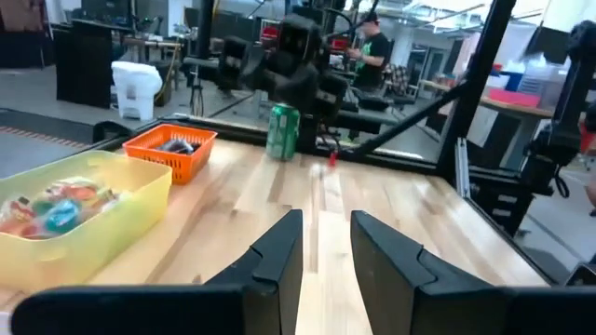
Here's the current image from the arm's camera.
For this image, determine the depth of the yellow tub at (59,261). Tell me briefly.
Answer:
Depth: 0.251 m.
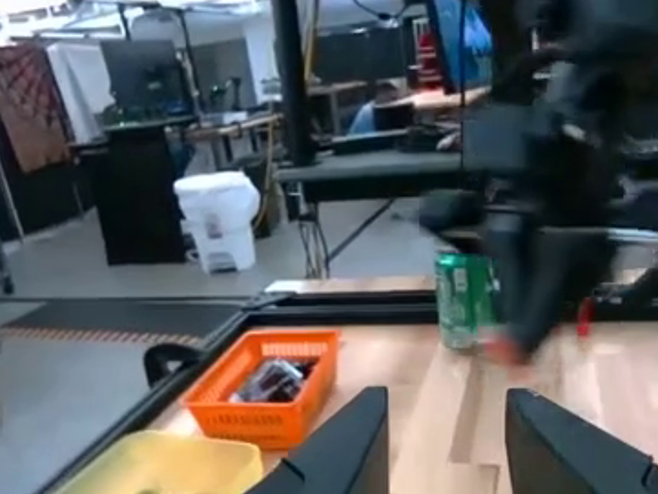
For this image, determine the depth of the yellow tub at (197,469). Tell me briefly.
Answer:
Depth: 0.455 m.
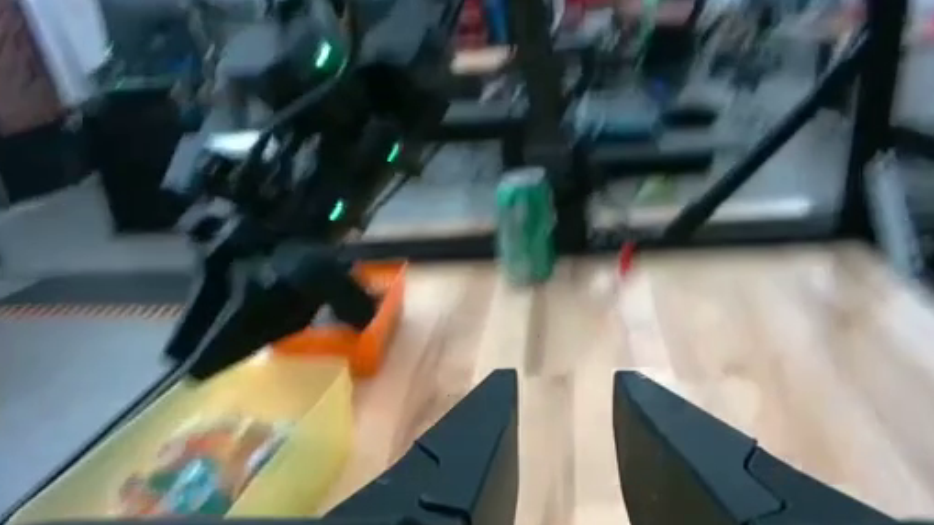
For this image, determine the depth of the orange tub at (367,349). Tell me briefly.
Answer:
Depth: 0.535 m.
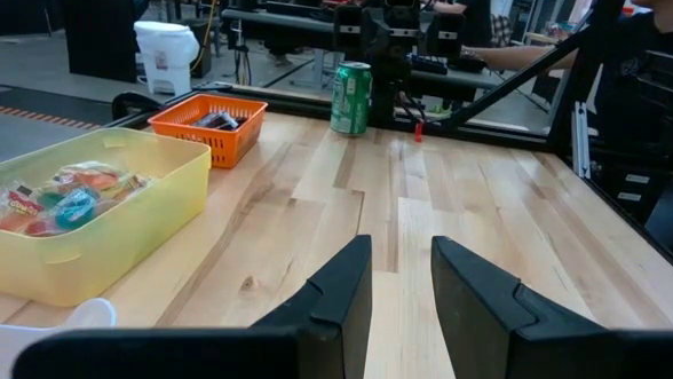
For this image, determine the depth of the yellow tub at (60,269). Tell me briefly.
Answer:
Depth: 0.245 m.
